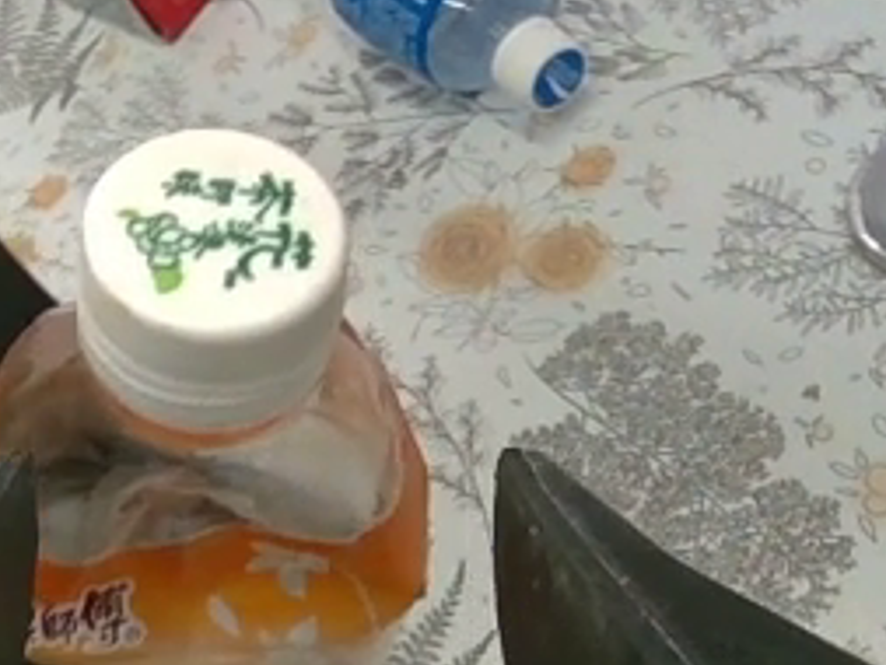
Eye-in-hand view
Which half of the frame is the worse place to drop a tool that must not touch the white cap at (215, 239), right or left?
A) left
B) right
A) left

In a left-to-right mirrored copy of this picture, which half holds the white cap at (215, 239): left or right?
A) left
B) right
B) right

